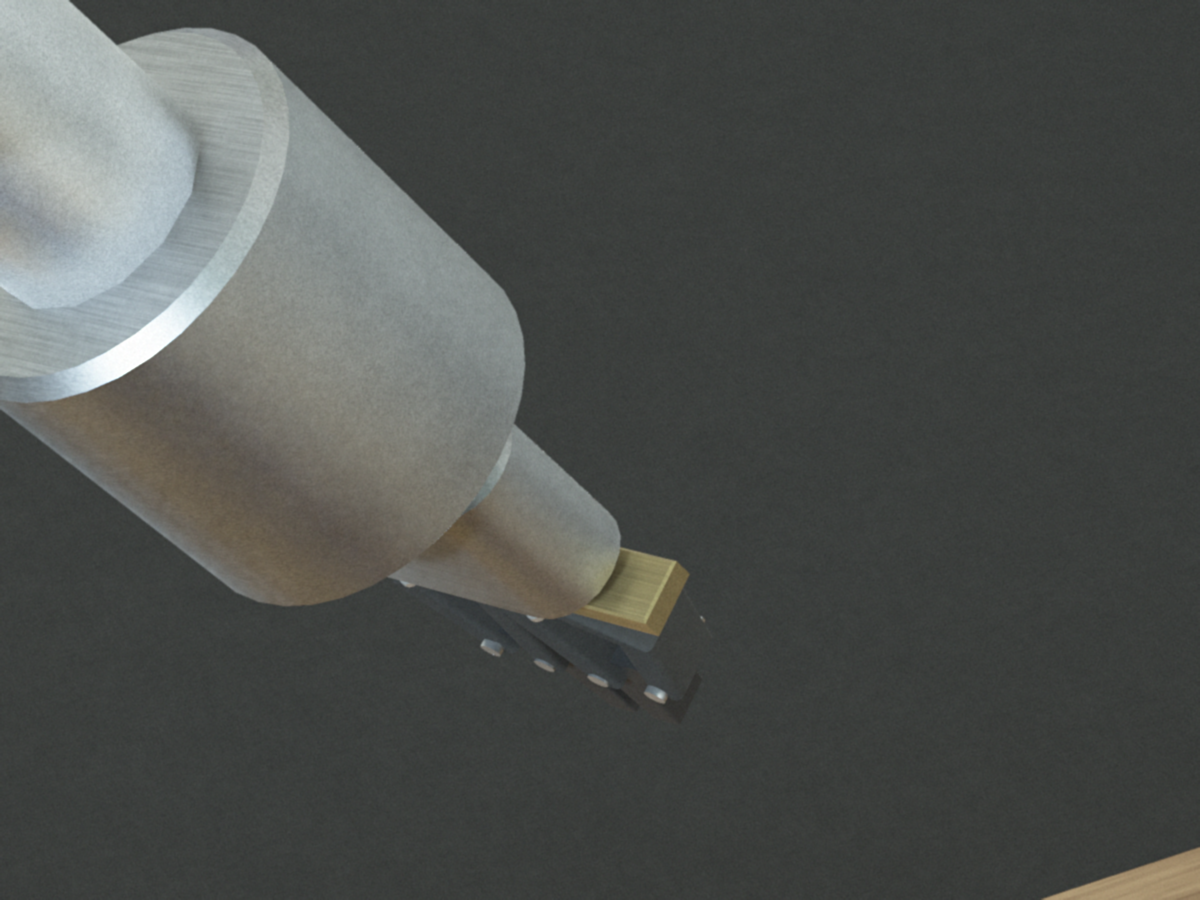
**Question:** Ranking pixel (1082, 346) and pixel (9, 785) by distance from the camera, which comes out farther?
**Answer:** pixel (1082, 346)

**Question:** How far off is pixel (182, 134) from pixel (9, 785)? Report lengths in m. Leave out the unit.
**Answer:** 2.13

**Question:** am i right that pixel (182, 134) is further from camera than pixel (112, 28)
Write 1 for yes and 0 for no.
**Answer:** 0

